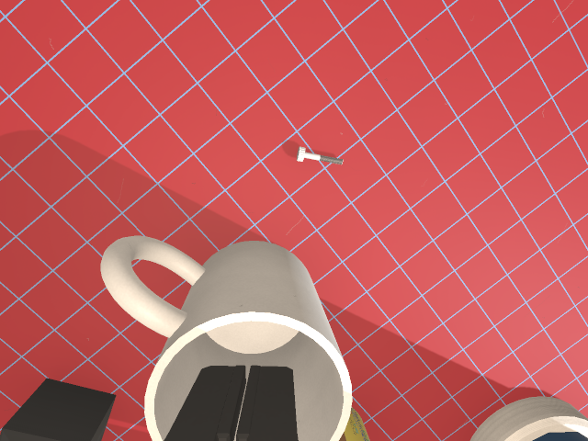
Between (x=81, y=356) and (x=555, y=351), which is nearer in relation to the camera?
(x=81, y=356)

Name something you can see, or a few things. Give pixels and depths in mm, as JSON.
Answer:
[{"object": "cube", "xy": [61, 414], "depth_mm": 174}, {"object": "bolt", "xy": [314, 156], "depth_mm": 176}, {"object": "mug", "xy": [228, 299], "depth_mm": 120}]

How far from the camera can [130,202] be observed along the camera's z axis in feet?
0.581

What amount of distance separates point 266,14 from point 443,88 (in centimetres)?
9.5

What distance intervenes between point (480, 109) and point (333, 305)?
131 mm

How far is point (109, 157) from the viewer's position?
17.1 centimetres

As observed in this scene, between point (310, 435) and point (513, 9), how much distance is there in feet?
0.710

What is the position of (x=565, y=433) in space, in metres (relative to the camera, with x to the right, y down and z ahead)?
(0.163, 0.127, 0.211)

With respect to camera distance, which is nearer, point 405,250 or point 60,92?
point 60,92

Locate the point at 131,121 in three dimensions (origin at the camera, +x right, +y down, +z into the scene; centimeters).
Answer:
(-7.8, -4.7, 16.9)

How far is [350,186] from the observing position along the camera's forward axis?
187 millimetres

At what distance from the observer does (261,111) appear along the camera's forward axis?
17.4cm

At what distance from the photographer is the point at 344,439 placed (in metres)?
0.181

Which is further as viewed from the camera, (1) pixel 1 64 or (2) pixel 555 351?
(2) pixel 555 351

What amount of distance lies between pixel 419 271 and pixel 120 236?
163mm

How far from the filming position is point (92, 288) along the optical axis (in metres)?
0.184

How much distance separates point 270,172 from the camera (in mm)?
181

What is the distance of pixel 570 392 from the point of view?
23.1 cm
